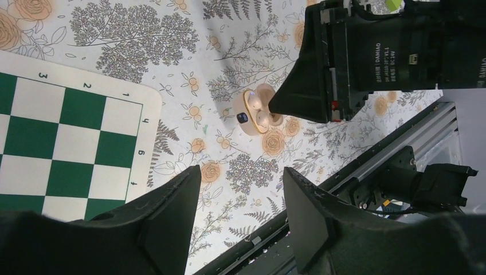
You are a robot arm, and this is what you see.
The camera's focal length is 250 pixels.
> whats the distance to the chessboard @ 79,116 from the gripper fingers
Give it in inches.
8.0
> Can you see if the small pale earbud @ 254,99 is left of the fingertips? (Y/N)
N.
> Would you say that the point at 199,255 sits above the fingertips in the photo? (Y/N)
N.
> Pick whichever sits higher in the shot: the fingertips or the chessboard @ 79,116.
The chessboard @ 79,116.
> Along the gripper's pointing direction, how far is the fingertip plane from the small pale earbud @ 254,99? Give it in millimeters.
130
